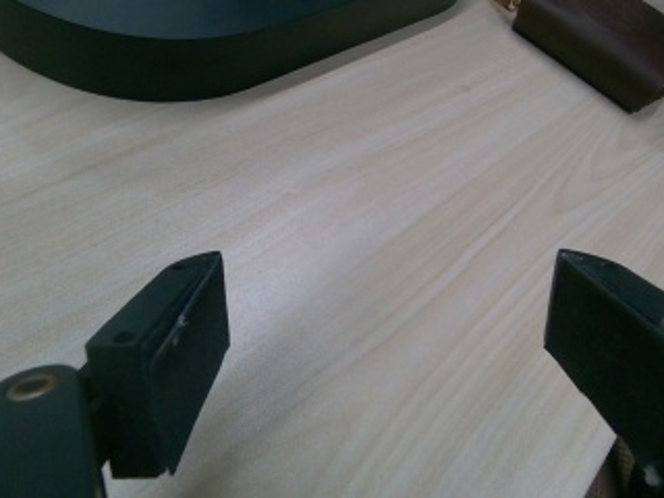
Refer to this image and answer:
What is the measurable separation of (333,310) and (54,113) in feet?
0.403

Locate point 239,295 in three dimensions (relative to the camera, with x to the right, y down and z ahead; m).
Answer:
(-0.030, 0.015, 0.149)

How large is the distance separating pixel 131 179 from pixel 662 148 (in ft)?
0.959

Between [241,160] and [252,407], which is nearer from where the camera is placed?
[252,407]

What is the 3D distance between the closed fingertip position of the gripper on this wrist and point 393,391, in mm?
52

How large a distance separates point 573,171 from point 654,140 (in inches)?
3.30

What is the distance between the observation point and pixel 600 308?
77 mm

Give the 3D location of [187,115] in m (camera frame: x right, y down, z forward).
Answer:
(-0.057, -0.053, 0.181)

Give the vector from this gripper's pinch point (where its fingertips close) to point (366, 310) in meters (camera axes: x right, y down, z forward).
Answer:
(-0.001, 0.014, 0.045)

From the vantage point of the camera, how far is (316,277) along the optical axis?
0.525 feet

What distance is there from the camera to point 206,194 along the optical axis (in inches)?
6.51

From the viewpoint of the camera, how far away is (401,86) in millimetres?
226

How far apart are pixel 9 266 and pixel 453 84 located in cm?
21.3

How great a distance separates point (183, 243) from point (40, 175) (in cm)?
5.2

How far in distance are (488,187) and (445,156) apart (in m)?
0.025

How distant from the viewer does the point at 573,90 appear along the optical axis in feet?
0.883

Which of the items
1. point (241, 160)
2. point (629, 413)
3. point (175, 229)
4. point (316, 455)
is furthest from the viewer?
point (241, 160)

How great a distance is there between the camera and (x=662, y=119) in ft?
0.927

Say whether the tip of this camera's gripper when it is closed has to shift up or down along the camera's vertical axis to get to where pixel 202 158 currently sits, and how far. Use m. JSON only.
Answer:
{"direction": "up", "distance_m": 0.042}

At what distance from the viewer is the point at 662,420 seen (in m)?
0.065

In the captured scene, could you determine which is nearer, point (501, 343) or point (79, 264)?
point (79, 264)

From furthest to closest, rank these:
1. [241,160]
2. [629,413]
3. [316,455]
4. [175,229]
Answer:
[241,160] → [175,229] → [316,455] → [629,413]

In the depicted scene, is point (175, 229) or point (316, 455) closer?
point (316, 455)

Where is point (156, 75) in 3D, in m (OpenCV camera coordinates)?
(-0.065, -0.064, 0.167)

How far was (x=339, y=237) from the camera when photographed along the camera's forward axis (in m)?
0.171

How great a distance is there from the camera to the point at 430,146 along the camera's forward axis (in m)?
0.210

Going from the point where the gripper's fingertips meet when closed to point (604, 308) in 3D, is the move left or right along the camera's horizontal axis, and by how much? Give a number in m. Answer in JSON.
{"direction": "right", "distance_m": 0.034}
